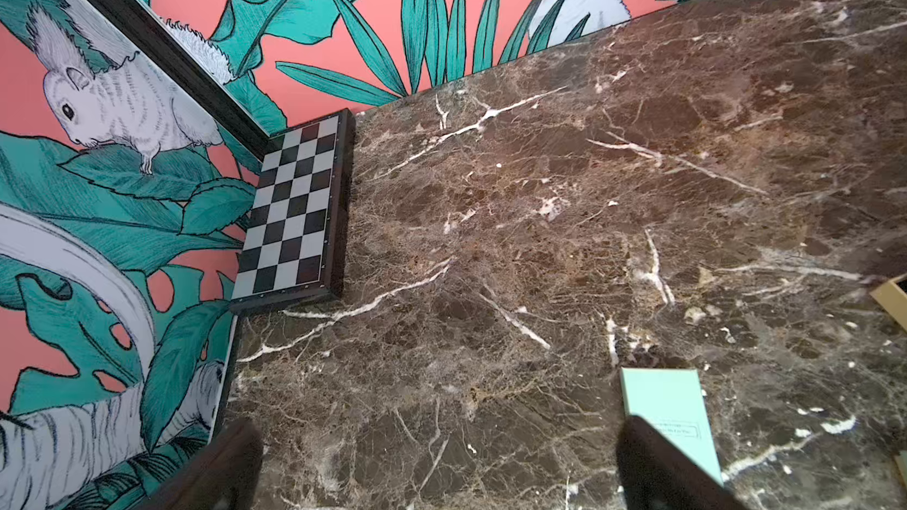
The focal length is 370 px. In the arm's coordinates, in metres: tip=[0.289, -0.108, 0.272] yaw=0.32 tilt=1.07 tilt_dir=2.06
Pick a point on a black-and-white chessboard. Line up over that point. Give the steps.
Black-and-white chessboard: at (289, 270)
Going straight down, the gripper lands at: (529, 468)
Offset right in the picture ≈ -0.260 m
Offset up in the picture ≈ 0.197 m
Picture right, in the arm's axes = (cos(yaw), sin(yaw)) = (cos(0.32), sin(0.32)) = (0.949, 0.315)
Picture up, in the arm's axes = (-sin(yaw), cos(yaw)) = (-0.315, 0.949)
Move = offset right * picture right + offset up * picture up = -0.260 * (0.949, 0.315) + 0.197 * (-0.315, 0.949) = (-0.309, 0.105) m
Target = tip + move = (0.289, -0.108) + (-0.309, 0.105) = (-0.020, -0.003) m
Length of the move = sqrt((-0.309)^2 + 0.105^2) = 0.326 m
Lined up to begin with (within 0.02 m)? 0.326 >= 0.02, so no
